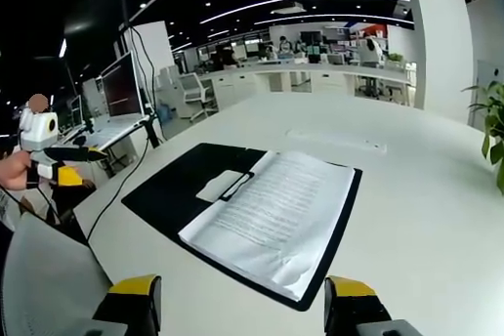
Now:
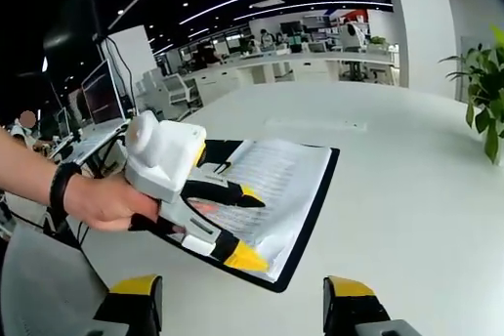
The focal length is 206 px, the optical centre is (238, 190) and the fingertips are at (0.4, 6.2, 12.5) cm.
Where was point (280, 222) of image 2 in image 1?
[306, 240]
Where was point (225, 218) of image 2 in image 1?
[248, 229]
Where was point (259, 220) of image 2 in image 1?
[284, 235]
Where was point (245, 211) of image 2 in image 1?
[270, 224]
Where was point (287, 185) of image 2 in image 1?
[312, 201]
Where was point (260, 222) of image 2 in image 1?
[286, 238]
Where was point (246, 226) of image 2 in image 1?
[271, 240]
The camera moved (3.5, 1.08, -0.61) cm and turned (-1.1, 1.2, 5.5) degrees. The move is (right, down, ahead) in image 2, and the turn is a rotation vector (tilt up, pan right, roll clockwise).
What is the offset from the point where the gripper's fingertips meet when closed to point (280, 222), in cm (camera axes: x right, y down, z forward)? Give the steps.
Same point in image 1: (306, 240)
Lens distortion: too large to triangulate
Estimated depth ≈ 27.6 cm
Right of the camera = (x − centre x) × depth ÷ focal length = (280 − 238) × 27.6 ÷ 206 = 5.6 cm
Down from the camera = (y − centre y) × depth ÷ focal length = (222 − 190) × 27.6 ÷ 206 = 4.3 cm
From the fingertips = (right, down, depth) − fingertips = (5.6, 4.3, 27.6) − (0.4, 6.2, 12.5) = (5.2, -1.9, 15.1) cm
Between the fingers? no
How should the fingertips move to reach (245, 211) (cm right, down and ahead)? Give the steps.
Same point in image 1: (270, 224)
Lens distortion: small
Without the rotation = (270, 224) rotated by (1.1, -1.2, -5.5) degrees = (268, 217)
Disparity in x = 268 − 245 = 23 px
Pixels from centre = 268 − 238 = 30 px
Depth = (focal length × move right − pixels from centre × move ahead) ÷ disparity = (206 × 3.5 − 30 × (-0.61)) ÷ 23 = (721 − (-18.3)) ÷ 23 = 739.3 ÷ 23 = 32.1 cm
Right of the camera = (x − centre x) × depth ÷ focal length = (245 − 238) × 32.1 ÷ 206 = 1.1 cm
Down from the camera = (y − centre y) × depth ÷ focal length = (211 − 190) × 32.1 ÷ 206 = 3.3 cm
From the fingertips = (right, down, depth) − fingertips = (1.1, 3.3, 32.1) − (0.4, 6.2, 12.5) = (0.7, -2.9, 19.6) cm
Between the fingers? no
